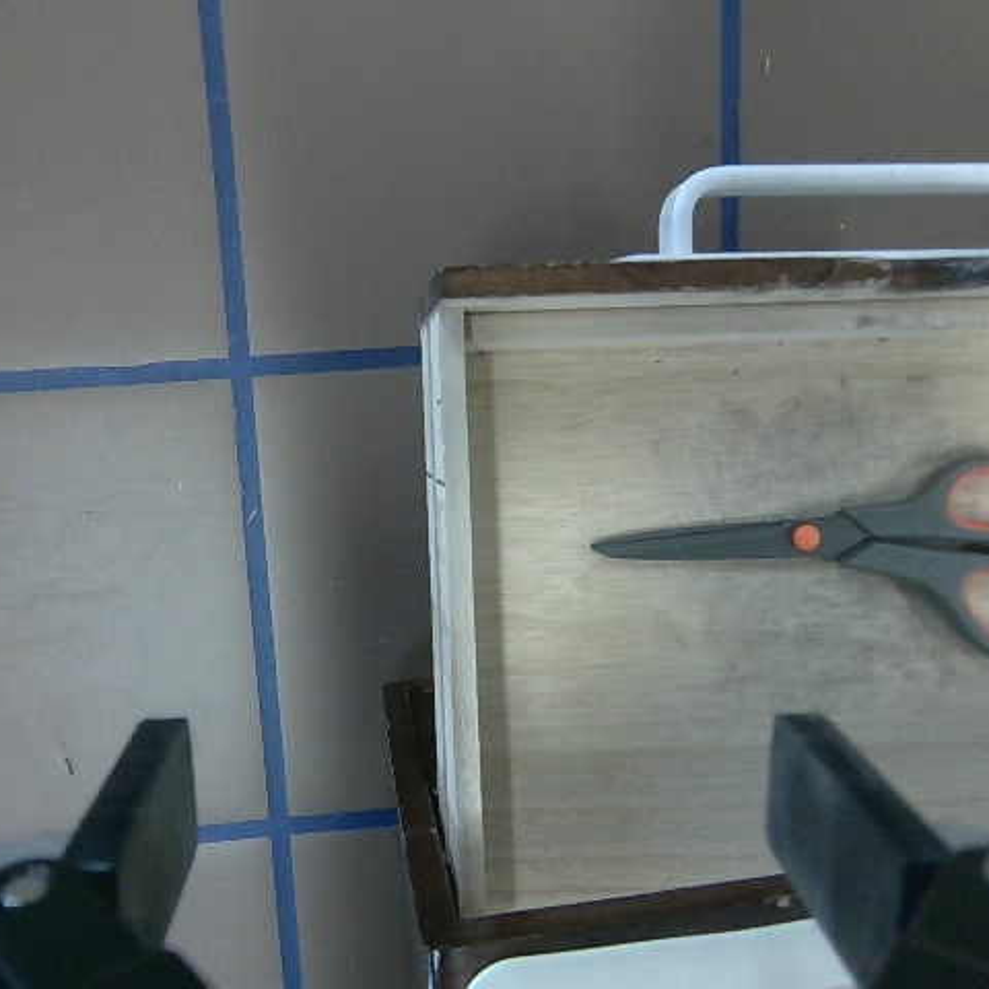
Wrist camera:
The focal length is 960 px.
Please say distance from gripper finger tip until the handle @ (732, 184). Answer: 23.5 cm.
